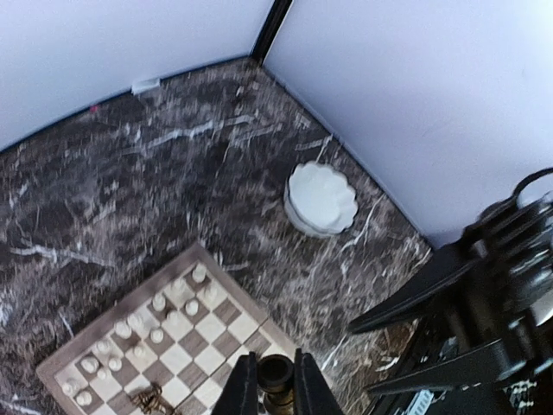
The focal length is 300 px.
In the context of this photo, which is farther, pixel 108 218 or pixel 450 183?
pixel 450 183

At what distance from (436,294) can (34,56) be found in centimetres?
56.7

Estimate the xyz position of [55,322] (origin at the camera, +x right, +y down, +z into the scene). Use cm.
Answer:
(-27.9, 14.9, 29.9)

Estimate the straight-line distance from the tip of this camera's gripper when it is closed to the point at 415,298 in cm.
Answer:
10.4

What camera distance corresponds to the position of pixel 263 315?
0.388 metres

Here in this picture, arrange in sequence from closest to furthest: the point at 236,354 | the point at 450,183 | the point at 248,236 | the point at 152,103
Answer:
the point at 236,354
the point at 248,236
the point at 152,103
the point at 450,183

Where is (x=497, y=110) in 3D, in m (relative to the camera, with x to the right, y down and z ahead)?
(0.438, -0.188, 0.431)

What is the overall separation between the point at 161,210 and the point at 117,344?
207 mm

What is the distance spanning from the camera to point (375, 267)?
0.527 metres

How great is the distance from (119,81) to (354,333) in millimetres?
579

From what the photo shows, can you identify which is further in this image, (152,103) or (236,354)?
(152,103)

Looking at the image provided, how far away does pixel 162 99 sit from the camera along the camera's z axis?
530 millimetres

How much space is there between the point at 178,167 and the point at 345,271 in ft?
1.098

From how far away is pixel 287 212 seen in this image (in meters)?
0.504

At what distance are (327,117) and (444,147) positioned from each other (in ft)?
0.999

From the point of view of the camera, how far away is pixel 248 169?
0.524 metres

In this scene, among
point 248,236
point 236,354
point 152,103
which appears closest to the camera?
point 236,354

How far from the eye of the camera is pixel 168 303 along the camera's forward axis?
349 mm

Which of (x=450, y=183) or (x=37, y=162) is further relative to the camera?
(x=450, y=183)

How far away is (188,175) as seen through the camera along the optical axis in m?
0.475

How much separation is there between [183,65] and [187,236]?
1.324ft

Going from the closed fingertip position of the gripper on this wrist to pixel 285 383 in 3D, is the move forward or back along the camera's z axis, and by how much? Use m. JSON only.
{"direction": "back", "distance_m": 0.022}

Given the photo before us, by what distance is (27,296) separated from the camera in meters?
0.295

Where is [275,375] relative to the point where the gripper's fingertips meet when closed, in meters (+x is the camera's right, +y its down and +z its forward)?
(-0.001, -0.007, -0.018)

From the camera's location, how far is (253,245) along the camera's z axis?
461mm

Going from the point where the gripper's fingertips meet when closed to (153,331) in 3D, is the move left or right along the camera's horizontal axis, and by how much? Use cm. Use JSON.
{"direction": "left", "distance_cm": 14.3}

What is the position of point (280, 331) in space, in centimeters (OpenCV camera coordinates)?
(1.6, 16.9, 38.5)
